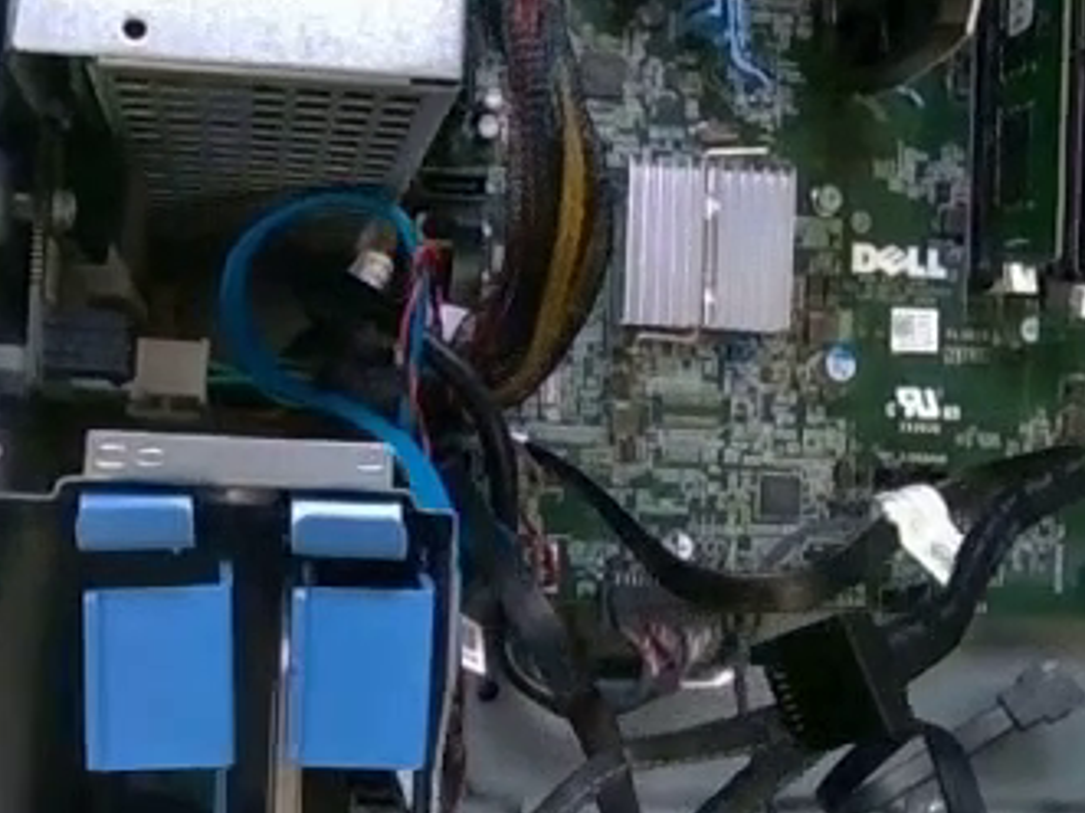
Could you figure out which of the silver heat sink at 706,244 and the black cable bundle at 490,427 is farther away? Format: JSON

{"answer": "silver heat sink"}

